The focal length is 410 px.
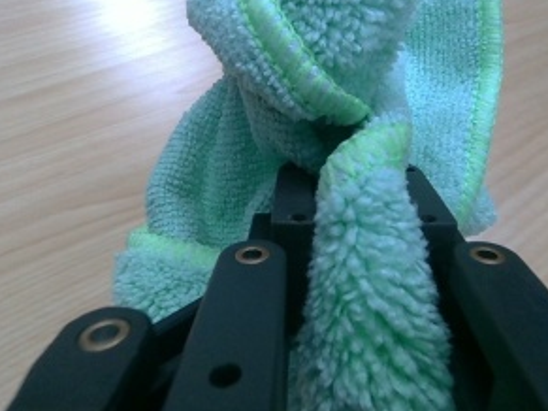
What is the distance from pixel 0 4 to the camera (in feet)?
1.079

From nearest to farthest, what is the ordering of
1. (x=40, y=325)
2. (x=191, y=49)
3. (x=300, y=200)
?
(x=300, y=200) < (x=40, y=325) < (x=191, y=49)

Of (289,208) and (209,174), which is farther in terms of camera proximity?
(209,174)

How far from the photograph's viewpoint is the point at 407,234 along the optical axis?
0.071m

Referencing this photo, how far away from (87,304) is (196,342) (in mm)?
149

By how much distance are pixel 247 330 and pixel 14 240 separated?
19.0 centimetres

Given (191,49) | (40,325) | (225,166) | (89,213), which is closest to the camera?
(225,166)

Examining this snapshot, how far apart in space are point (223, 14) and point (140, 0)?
296mm

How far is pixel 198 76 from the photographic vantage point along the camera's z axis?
28.0 centimetres

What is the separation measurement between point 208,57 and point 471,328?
27.3 cm

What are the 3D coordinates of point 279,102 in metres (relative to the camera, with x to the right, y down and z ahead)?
(0.001, -0.022, 0.086)

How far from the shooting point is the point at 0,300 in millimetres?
190

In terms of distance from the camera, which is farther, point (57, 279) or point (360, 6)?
point (57, 279)

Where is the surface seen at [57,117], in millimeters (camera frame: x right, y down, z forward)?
(-127, -52, 256)

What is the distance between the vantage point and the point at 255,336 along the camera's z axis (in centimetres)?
5.8

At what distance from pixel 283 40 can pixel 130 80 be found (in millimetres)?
225

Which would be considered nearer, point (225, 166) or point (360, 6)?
point (360, 6)

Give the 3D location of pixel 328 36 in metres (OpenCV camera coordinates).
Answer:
(0.011, -0.033, 0.080)

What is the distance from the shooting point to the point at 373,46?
79 mm

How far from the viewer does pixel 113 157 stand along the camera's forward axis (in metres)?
0.237

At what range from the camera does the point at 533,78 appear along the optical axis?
0.925 feet

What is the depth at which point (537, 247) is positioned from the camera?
19.9cm

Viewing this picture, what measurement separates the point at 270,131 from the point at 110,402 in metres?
0.064
